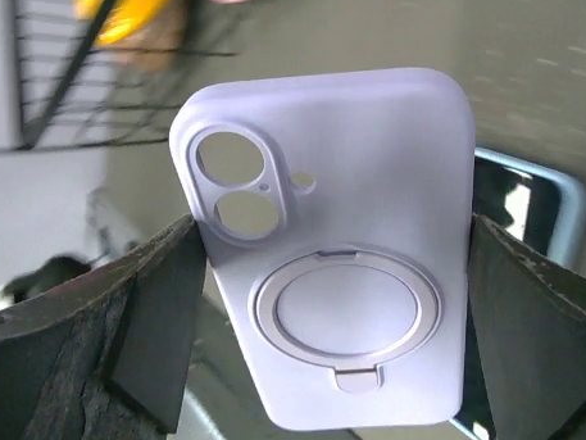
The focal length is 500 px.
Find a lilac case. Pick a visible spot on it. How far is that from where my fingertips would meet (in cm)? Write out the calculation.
Where the fingertips would meet: at (339, 225), depth ≈ 14.9 cm
Lilac case: at (340, 216), depth ≈ 13.1 cm
Ahead = object depth - fingertip depth = 13.1 - 14.9 = -1.8 cm
Right of the fingertips ≈ 0.1 cm
Down from the fingertips ≈ -0.5 cm
Straight-line distance = √(ahead² + right² + down²) = √((-1.8)² + 0.1² + (-0.5)²) = 1.9 cm
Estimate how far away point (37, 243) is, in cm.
80.9
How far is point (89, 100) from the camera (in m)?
0.794
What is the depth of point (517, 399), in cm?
10.3
